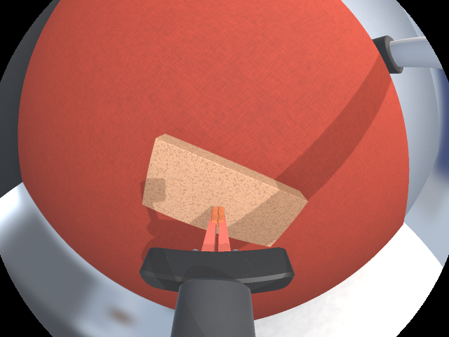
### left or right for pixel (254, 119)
right

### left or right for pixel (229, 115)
right

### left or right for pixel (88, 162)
left

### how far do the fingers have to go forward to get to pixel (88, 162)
roughly 4.3 cm

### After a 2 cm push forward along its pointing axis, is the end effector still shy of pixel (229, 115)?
yes

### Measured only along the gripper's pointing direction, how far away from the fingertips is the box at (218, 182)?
roughly 0.7 cm

